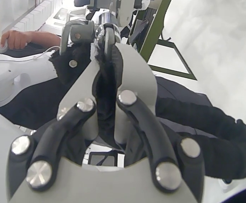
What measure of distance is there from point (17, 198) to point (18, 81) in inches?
18.25

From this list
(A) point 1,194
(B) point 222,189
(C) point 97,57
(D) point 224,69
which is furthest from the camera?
(B) point 222,189

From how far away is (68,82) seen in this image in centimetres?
14.4

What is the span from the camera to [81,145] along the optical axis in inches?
3.47

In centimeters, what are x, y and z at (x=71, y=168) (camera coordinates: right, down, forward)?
(-1.9, 2.4, 6.7)

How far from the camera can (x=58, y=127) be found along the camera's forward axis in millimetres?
77

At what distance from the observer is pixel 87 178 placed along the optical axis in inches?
2.49

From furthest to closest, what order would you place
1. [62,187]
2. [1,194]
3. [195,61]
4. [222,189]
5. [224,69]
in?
[222,189]
[195,61]
[224,69]
[1,194]
[62,187]

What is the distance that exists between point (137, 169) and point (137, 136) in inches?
0.67

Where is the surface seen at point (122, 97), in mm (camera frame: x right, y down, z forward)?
(0, -2, 81)

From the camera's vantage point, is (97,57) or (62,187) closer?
(62,187)

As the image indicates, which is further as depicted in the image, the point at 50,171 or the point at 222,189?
the point at 222,189

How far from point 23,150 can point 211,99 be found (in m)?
0.328

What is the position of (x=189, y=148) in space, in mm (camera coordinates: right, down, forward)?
(28, 19, 81)

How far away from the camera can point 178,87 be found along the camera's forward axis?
2.956ft

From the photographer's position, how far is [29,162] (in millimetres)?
71

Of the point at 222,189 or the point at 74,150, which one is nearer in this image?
the point at 74,150

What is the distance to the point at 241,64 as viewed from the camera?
0.270 meters

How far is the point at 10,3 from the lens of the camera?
457.7 centimetres

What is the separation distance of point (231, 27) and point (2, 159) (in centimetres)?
44.6

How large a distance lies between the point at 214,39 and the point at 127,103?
32.9 cm

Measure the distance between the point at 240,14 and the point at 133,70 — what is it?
0.942 ft

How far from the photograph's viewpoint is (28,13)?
17.615 ft
